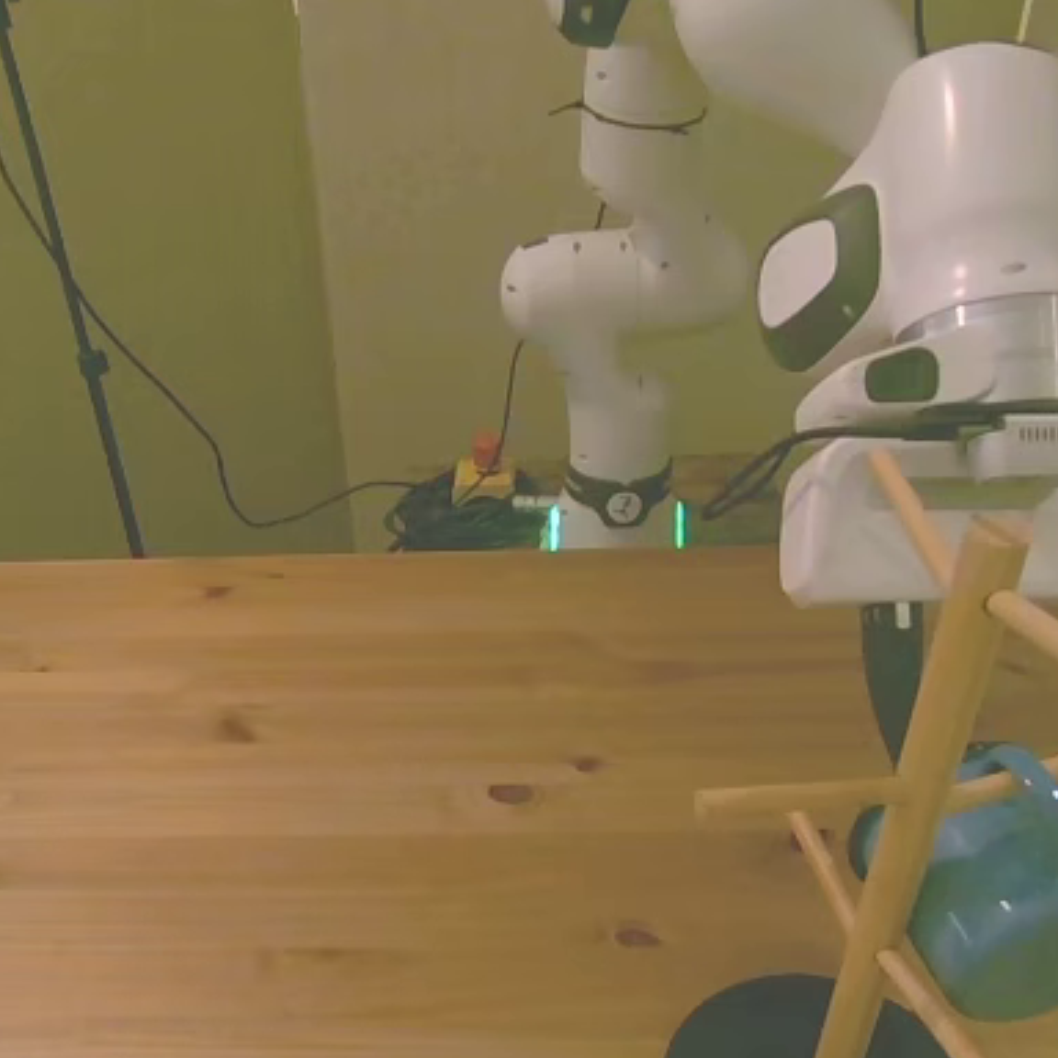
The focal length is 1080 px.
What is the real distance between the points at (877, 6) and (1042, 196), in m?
0.245
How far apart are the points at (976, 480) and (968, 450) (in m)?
0.014
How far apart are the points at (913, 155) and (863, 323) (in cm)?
7.7
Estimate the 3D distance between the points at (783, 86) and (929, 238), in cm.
23.9
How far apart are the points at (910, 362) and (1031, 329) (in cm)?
4.9
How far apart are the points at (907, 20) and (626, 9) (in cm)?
22.7
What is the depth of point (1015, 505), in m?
0.472
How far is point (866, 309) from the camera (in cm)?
52.1
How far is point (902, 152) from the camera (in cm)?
49.5
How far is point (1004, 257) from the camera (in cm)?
45.9
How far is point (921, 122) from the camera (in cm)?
48.5
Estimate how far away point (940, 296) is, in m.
0.472
